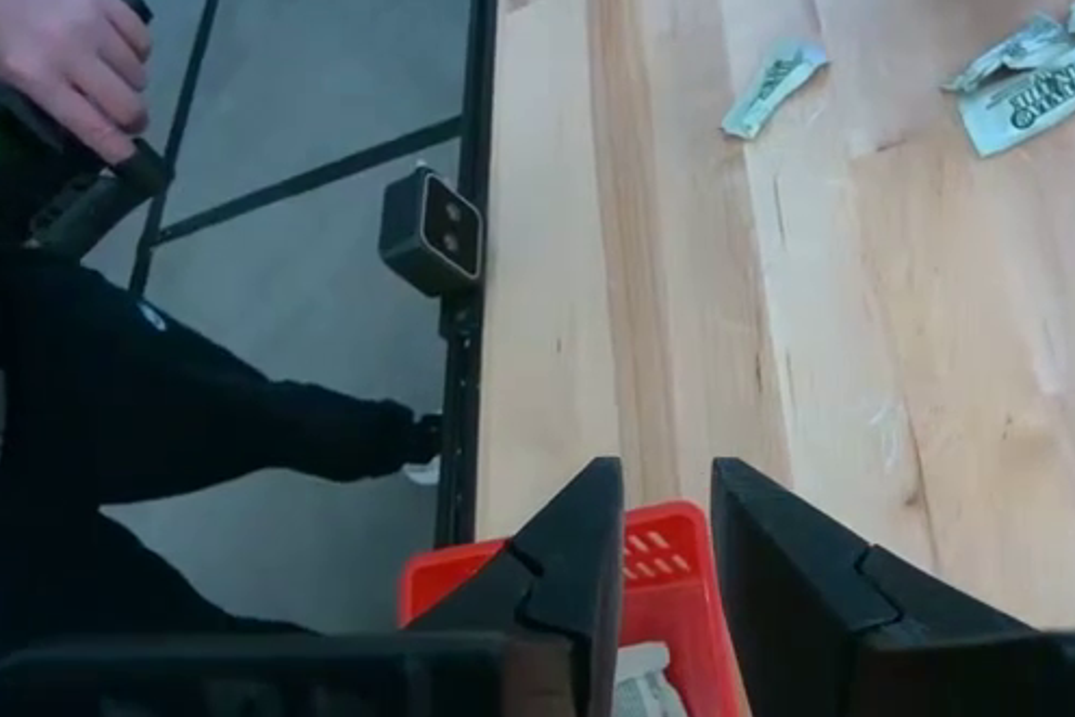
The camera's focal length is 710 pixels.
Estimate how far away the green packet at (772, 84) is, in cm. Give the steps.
True span ≈ 5.9 cm
Edges: (726, 132), (812, 43)
Span in the image = √((812 - 726)² + (132 - 43)²) = 124 px
Distance from the camera = focal length · true span / span in the image = 710 · 5.9 / 124 = 33.8 cm
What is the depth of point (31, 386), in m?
0.63
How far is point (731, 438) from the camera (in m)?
0.28
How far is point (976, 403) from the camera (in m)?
0.25
